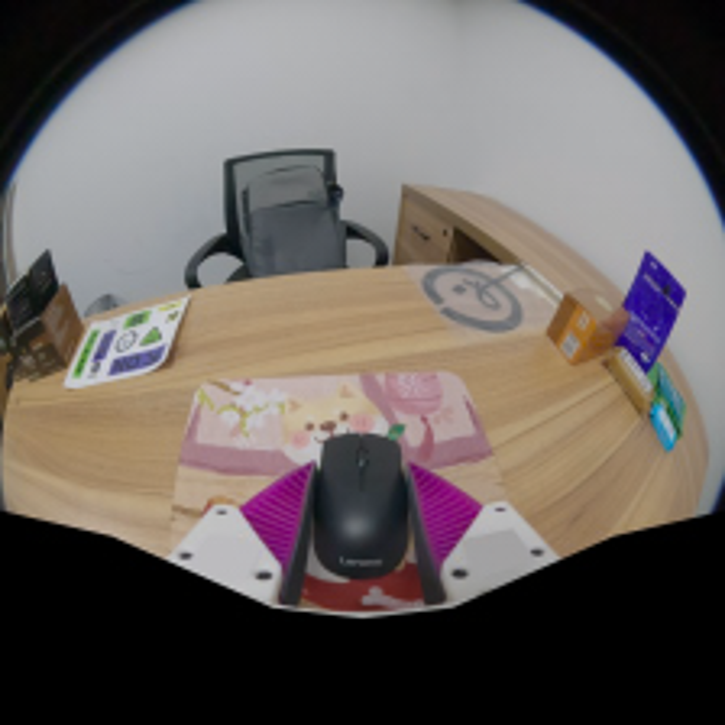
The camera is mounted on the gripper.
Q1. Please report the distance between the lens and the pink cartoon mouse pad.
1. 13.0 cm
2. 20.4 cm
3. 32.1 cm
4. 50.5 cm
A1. 2. 20.4 cm

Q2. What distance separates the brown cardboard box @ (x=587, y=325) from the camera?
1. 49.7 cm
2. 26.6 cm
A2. 2. 26.6 cm

